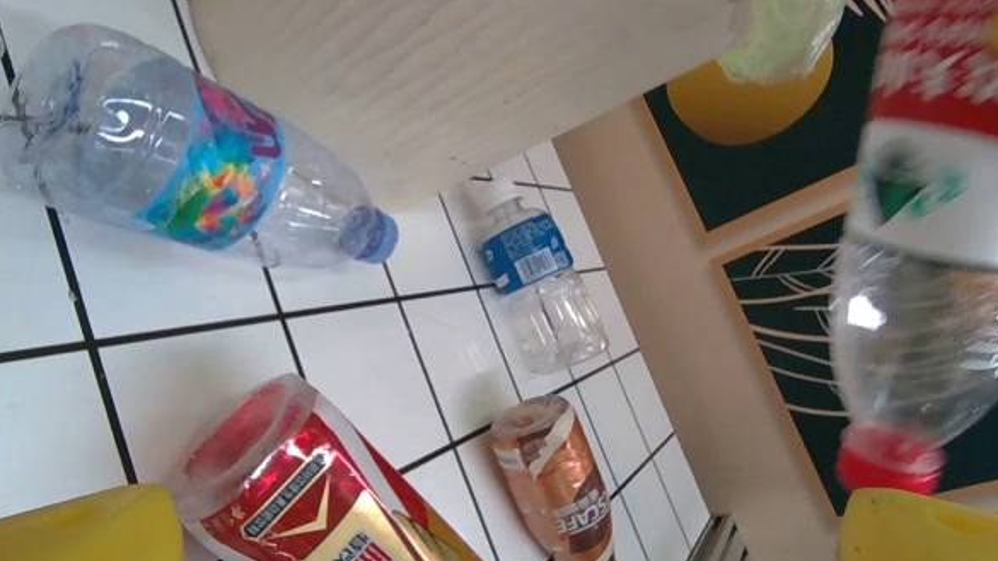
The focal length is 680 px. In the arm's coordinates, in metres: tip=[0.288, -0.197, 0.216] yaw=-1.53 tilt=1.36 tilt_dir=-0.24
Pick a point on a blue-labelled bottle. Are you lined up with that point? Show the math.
Blue-labelled bottle: at (115, 133)
Spot straight below the gripper: below the picture
Gap right in the picture ≈ -0.047 m
Gap up in the picture ≈ 0.166 m
Picture right, in the arm's axes = (cos(yaw), sin(yaw)) = (cos(-1.53), sin(-1.53)) = (0.041, -0.999)
Picture up, in the arm's axes = (-sin(yaw), cos(yaw)) = (0.999, 0.041)
Move = gap right * picture right + gap up * picture up = -0.047 * (0.041, -0.999) + 0.166 * (0.999, 0.041) = (0.164, 0.054) m
New position = tip + move = (0.288, -0.197) + (0.164, 0.054) = (0.452, -0.143) m
Length of the move = sqrt(0.164^2 + 0.054^2) = 0.173 m
Lined up (within 0.02 m)? 0.173 >= 0.02, so no
